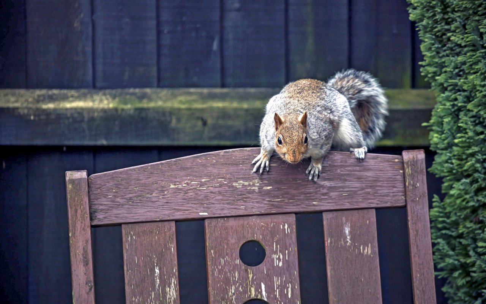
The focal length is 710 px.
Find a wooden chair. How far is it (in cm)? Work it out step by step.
Pixel: (249, 221)
Edges: (71, 227), (427, 221)
Size in pixels = sqrt((427 - 71)**2 + (227 - 221)**2) = 356 px
Actual size ~ 47.8 cm
Depth = focal length * actual size / size in pixels = 710 * 47.8 / 356 = 95.3 cm
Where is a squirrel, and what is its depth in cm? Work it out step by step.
Pixel: (322, 119)
Edges: (251, 162), (385, 96)
Size in pixels = sqrt((385 - 251)**2 + (162 - 96)**2) = 149 px
Actual size ~ 25.6 cm
Depth = focal length * actual size / size in pixels = 710 * 25.6 / 149 = 122.0 cm
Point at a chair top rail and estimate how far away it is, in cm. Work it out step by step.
Pixel: (241, 187)
Edges: (91, 194), (402, 179)
Size in pixels = sqrt((402 - 91)**2 + (194 - 179)**2) = 311 px
Actual size ~ 42.1 cm
Depth = focal length * actual size / size in pixels = 710 * 42.1 / 311 = 96.1 cm
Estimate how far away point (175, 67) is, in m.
1.362
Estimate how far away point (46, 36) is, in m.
1.342
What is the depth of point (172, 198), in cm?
94.2
